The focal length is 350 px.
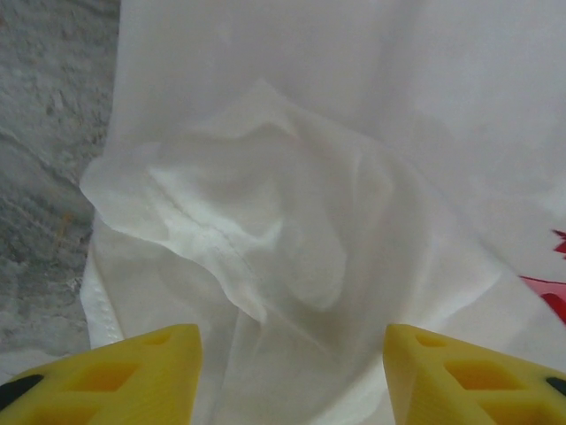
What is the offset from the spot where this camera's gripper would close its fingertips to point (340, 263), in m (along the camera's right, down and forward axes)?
(0.017, -0.017, 0.030)

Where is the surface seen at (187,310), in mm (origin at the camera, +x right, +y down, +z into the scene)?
(-37, 35, 127)

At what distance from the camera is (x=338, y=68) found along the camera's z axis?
0.12m

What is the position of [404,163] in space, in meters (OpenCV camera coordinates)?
(0.042, -0.018, 0.125)

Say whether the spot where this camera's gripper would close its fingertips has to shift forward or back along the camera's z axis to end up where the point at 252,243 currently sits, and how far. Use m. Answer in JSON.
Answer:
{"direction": "forward", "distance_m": 0.026}

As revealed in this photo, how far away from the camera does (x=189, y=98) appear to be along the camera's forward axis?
11.8cm

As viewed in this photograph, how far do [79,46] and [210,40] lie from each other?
0.04 metres

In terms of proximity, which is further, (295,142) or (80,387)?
(295,142)

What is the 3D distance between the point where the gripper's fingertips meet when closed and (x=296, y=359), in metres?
0.04

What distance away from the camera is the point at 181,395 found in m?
0.08

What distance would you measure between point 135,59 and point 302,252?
86mm

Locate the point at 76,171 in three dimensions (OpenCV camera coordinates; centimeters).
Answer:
(-7.2, -1.4, 11.8)

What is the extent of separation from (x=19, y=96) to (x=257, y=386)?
0.13m

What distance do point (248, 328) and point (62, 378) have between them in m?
0.07

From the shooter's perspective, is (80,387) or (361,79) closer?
(80,387)

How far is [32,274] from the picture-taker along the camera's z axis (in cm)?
12.2

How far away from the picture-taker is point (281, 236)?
120 millimetres

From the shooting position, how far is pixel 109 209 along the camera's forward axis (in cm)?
11.3

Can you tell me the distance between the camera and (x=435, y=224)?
4.93 inches

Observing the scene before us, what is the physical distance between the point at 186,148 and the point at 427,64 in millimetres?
91

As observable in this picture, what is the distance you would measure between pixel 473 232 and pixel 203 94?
113 mm

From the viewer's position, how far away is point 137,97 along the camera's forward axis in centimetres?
11.7

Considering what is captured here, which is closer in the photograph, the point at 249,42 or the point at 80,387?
the point at 80,387

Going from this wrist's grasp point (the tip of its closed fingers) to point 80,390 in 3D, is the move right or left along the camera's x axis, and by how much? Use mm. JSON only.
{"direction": "left", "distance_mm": 39}

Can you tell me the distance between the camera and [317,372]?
125 millimetres
